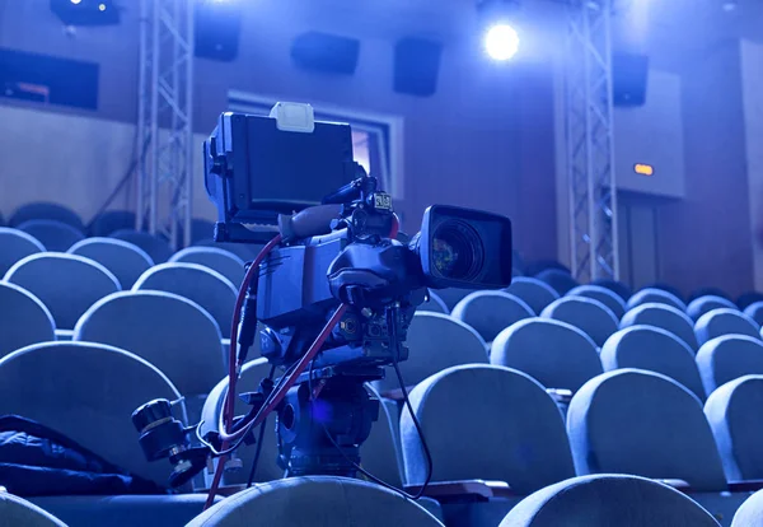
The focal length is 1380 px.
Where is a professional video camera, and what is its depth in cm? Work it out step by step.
Location: (321, 287)
Edge pixels: (286, 470), (347, 126)
Size in pixels = sqrt((347 - 286)**2 + (470 - 126)**2) = 349 px
Physical size ~ 75.1 cm
Distance from the camera = focal length * physical size / size in pixels = 1380 * 75.1 / 349 = 297.0 cm
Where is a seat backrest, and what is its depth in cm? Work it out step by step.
Location: (486, 429)
Edge pixels: (402, 414), (569, 446)
Size in pixels = sqrt((569 - 402)**2 + (446 - 414)**2) = 170 px
Physical size ~ 51.5 cm
Distance from the camera = focal length * physical size / size in pixels = 1380 * 51.5 / 170 = 418.1 cm
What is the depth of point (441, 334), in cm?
517.2
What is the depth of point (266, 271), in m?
3.080
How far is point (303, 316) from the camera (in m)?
2.972
